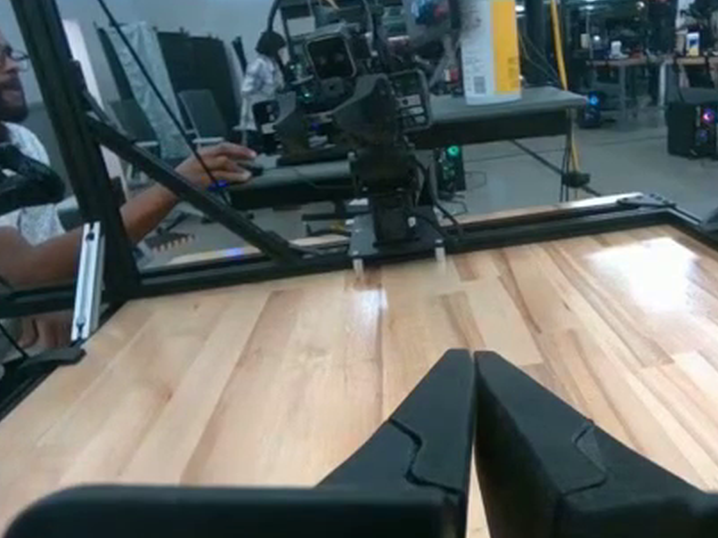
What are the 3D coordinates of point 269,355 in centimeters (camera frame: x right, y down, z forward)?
(-8.5, 8.4, 57.7)

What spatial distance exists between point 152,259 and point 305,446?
583 mm

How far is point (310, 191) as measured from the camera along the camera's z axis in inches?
45.14

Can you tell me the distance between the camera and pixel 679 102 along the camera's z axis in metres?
3.908

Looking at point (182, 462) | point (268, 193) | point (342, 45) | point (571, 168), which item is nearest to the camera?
point (182, 462)

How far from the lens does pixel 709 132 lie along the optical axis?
3.833m

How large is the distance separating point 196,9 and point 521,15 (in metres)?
3.359

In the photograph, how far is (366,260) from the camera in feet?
2.549

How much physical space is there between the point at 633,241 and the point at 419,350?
366mm

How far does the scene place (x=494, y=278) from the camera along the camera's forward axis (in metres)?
0.672

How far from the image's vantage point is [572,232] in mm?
775

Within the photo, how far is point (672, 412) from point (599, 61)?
484.5cm

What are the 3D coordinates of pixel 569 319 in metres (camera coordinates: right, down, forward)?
(0.203, 0.049, 0.542)

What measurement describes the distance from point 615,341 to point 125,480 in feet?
1.311

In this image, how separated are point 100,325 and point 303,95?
0.380m

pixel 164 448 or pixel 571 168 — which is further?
pixel 571 168

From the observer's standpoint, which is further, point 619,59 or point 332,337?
point 619,59

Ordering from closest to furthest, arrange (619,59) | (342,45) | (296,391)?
(296,391), (342,45), (619,59)

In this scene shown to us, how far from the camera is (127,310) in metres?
0.779

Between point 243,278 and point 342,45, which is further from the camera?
point 243,278

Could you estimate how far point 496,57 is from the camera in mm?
1075

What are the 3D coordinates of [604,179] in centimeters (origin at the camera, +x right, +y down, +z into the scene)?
(172.1, -63.2, 391.3)

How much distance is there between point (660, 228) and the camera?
2.478ft
